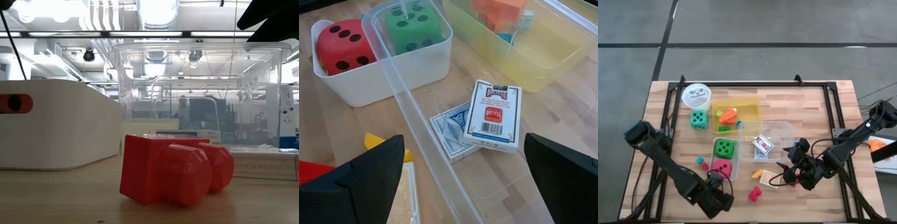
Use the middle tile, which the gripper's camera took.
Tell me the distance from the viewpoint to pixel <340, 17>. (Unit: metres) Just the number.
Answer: 0.466
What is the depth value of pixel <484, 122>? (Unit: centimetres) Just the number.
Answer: 25.3
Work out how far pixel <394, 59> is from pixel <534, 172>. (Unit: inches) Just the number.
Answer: 9.0
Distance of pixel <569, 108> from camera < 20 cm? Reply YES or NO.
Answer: NO
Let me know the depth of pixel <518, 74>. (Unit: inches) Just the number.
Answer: 12.7
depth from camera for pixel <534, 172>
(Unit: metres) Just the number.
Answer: 0.098
